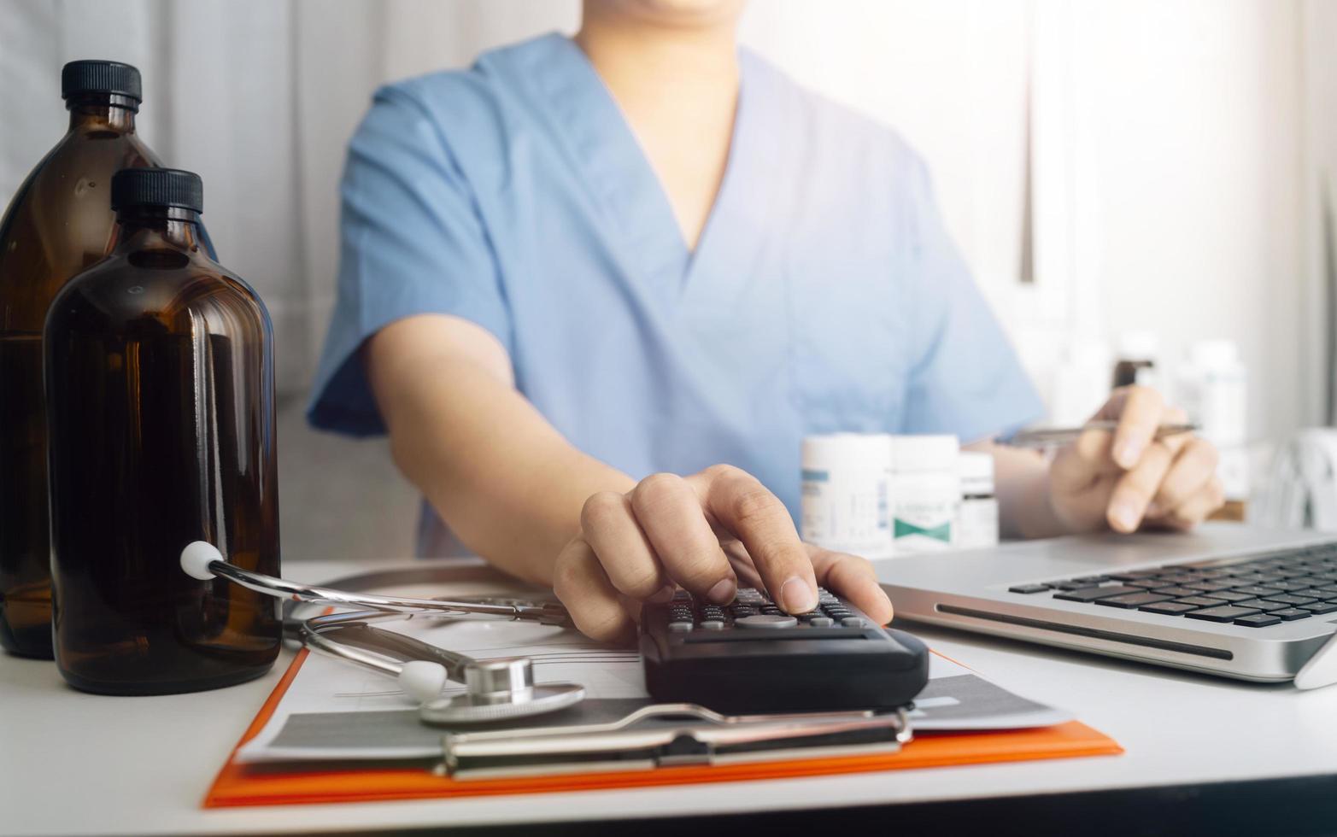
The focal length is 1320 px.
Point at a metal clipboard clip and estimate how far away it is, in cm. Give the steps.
Pixel: (670, 740)
Edge pixels: (442, 752), (906, 728)
Size in the image = √((906 - 442)² + (752 - 728)²) = 465 px
Real size ≈ 11.3 cm
Depth = focal length × real size / size in the image = 1320 × 11.3 / 465 = 32.1 cm
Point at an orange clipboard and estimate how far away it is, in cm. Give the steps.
Pixel: (425, 782)
Edge pixels: (205, 796), (1121, 749)
Size in the image = √((1121 - 205)² + (796 - 749)²) = 917 px
Real size ≈ 21.9 cm
Depth = focal length × real size / size in the image = 1320 × 21.9 / 917 = 31.5 cm
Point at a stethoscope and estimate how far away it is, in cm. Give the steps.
Pixel: (409, 652)
Edge pixels: (181, 560), (577, 701)
Size in the image = √((577 - 181)² + (701 - 560)²) = 420 px
Real size ≈ 12.3 cm
Depth = focal length × real size / size in the image = 1320 × 12.3 / 420 = 38.7 cm
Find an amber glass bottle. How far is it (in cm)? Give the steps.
Pixel: (161, 453)
Edge pixels: (156, 169), (161, 690)
Size in the image = √((161 - 156)² + (690 - 169)²) = 521 px
Real size ≈ 15.3 cm
Depth = focal length × real size / size in the image = 1320 × 15.3 / 521 = 38.8 cm
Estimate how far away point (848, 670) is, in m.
0.333
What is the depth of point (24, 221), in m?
0.461
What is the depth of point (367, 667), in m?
0.407
